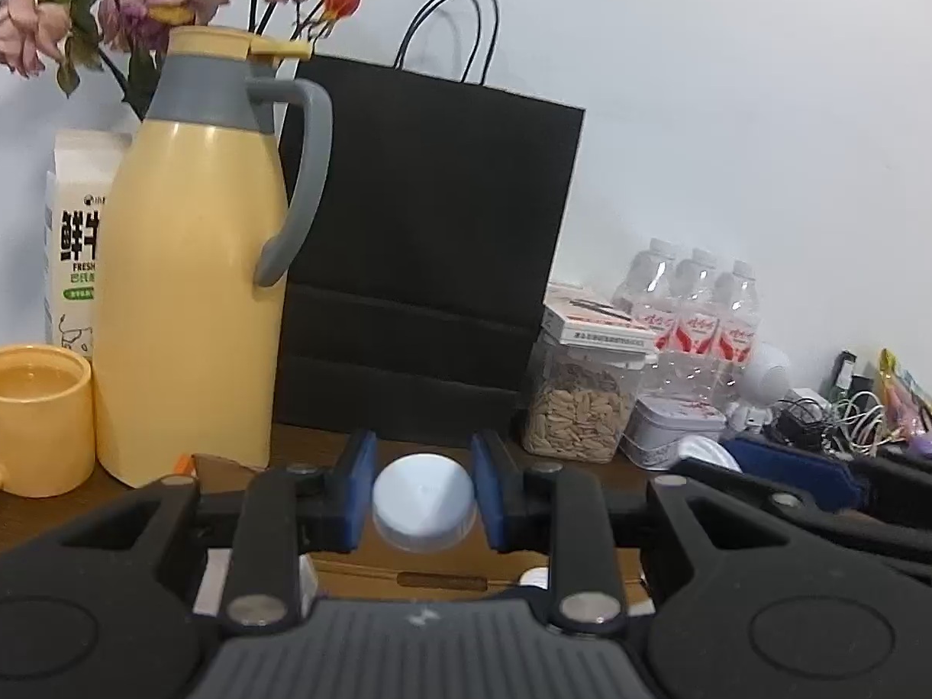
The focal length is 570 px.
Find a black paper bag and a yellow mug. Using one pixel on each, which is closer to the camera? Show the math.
Black paper bag: at (419, 274), depth ≈ 49.3 cm
Yellow mug: at (24, 422), depth ≈ 28.8 cm
Compare the depths: 28.8 < 49.3
Closer to the camera: yellow mug
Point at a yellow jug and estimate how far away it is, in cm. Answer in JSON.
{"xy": [198, 233], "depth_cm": 32.0}
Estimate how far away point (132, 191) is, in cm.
31.4
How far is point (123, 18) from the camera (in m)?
0.326
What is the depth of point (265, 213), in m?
0.343
